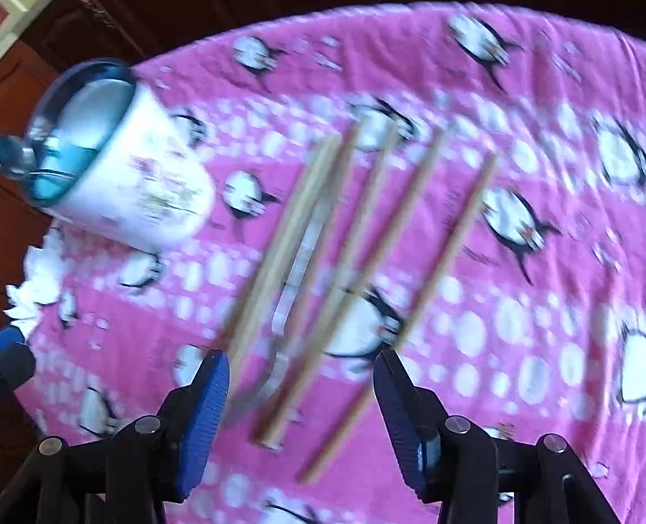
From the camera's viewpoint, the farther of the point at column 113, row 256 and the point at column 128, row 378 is the point at column 113, row 256.
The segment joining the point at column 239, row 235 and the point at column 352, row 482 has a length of 0.18 m.
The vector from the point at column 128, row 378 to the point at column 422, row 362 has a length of 0.22 m.
